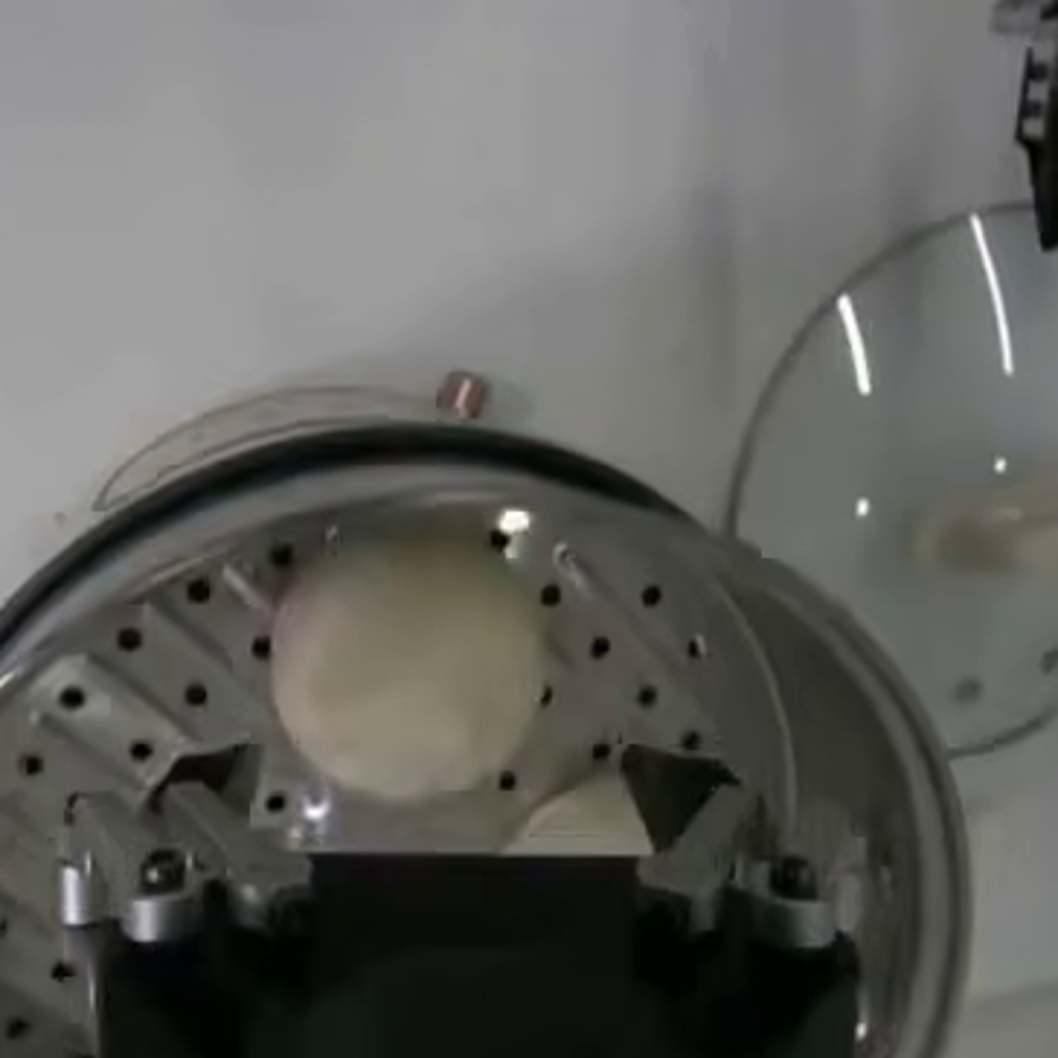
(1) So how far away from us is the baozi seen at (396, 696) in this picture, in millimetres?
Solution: 241 mm
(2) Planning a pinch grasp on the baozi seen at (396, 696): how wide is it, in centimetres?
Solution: 7.2 cm
